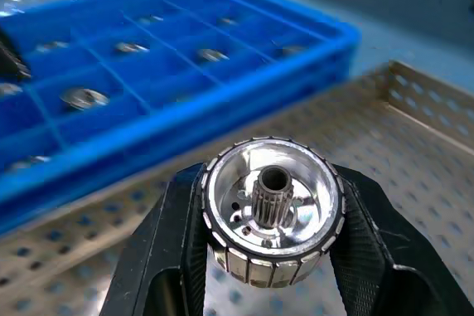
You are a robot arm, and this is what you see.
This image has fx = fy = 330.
The width across the metal roller works out to 0.031 m.
